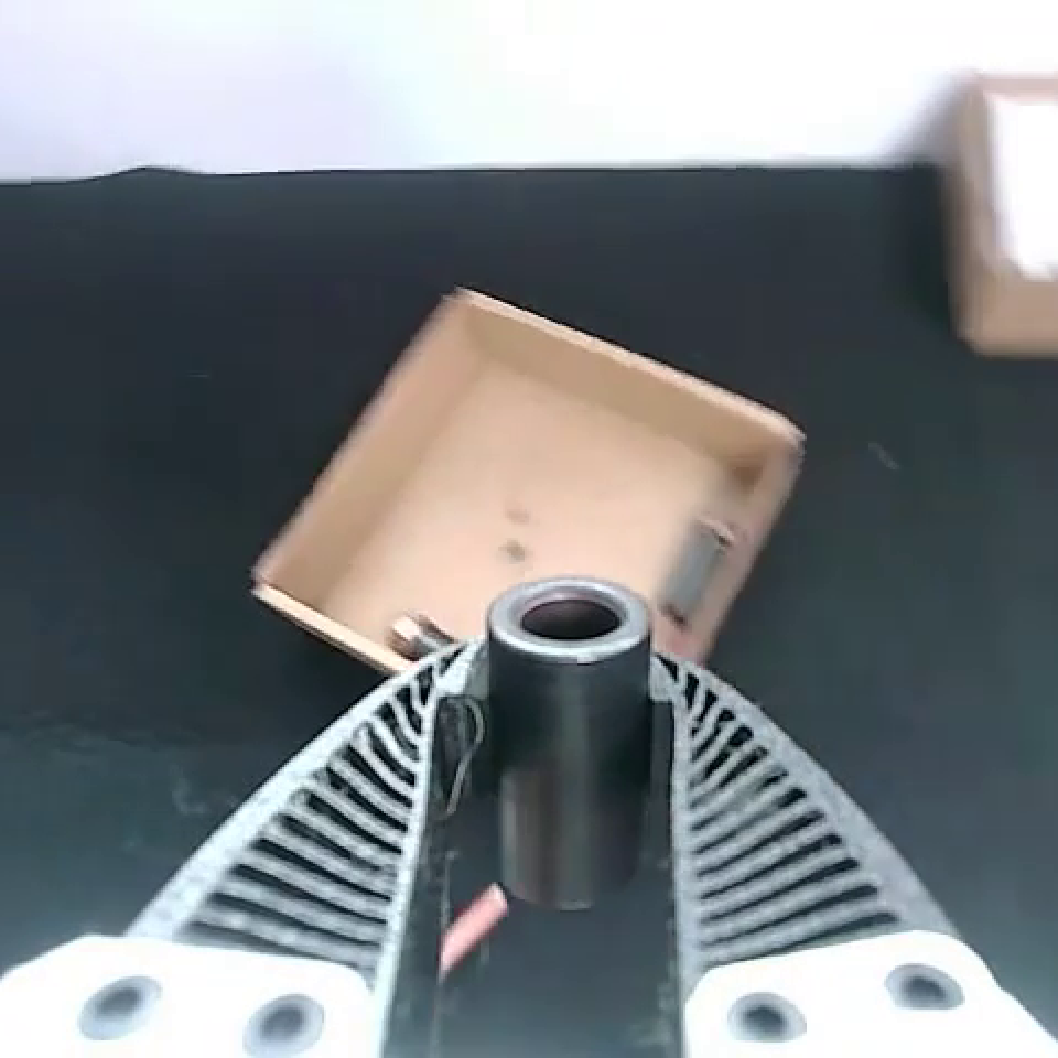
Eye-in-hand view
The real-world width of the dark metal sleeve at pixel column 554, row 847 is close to 1.9 centimeters.
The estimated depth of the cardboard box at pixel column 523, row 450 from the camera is 45.1 centimeters.
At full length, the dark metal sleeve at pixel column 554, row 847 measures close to 4.1 centimeters.
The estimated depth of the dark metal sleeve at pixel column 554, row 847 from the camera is 12.4 centimeters.
